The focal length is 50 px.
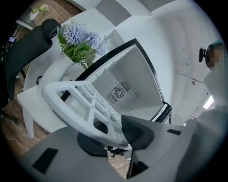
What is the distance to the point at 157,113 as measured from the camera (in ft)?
0.836

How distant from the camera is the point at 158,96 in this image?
9.89 inches

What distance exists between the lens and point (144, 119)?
282 mm

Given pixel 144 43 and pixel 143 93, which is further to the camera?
pixel 144 43

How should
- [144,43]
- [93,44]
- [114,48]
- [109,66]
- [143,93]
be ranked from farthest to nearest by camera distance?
[144,43], [143,93], [109,66], [114,48], [93,44]

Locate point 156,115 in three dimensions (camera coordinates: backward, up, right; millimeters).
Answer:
(-252, -149, 251)

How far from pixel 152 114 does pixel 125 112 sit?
0.224 meters

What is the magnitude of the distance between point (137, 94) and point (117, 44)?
590 millimetres

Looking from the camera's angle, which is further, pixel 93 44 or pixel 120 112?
pixel 120 112

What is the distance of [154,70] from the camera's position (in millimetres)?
194

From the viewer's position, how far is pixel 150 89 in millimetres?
276

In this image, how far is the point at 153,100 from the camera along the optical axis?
304 millimetres

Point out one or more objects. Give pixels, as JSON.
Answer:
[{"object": "shelf", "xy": [85, 103]}]

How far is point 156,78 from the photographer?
0.670 ft

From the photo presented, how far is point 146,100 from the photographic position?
1.237 ft

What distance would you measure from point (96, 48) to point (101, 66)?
0.172 ft

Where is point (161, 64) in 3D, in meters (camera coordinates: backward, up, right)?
(-0.662, 0.420, 0.780)

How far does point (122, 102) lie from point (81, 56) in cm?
40.1
